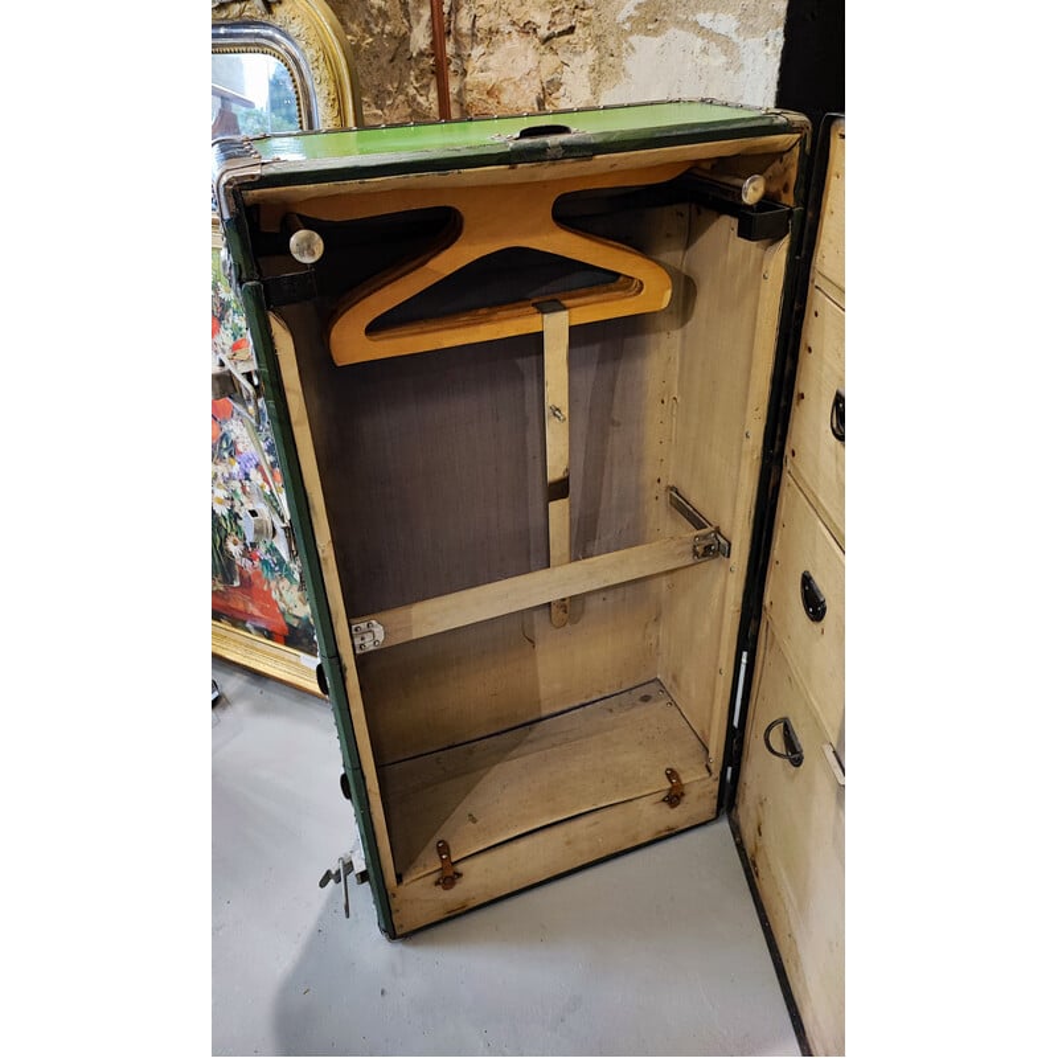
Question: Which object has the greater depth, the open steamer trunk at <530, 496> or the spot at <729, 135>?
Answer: The open steamer trunk at <530, 496>

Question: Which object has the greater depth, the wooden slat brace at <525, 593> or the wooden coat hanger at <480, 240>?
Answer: The wooden slat brace

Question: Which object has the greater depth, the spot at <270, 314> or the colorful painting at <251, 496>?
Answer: The colorful painting at <251, 496>

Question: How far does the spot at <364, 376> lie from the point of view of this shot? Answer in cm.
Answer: 143.8 centimetres

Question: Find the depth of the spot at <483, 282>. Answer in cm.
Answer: 141.9 centimetres

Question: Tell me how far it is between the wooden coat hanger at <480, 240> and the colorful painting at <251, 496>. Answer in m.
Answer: 0.797 metres

